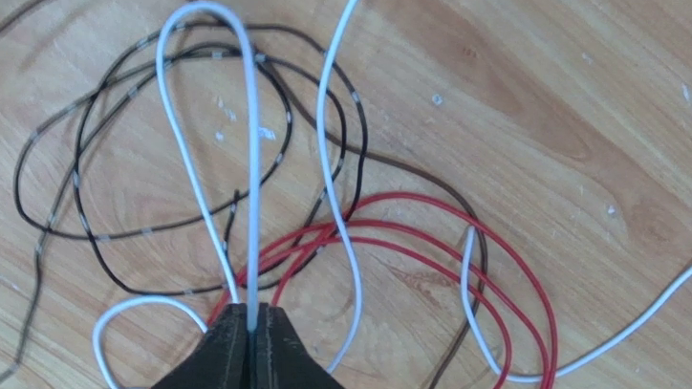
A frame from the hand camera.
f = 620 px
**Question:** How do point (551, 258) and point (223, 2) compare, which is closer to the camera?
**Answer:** point (223, 2)

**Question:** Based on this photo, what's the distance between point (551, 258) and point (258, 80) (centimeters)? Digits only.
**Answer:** 11.3

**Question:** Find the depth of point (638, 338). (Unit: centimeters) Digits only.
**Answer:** 22.9

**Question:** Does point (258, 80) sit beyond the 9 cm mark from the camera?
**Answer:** Yep.

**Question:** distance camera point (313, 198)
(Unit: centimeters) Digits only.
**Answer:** 20.0

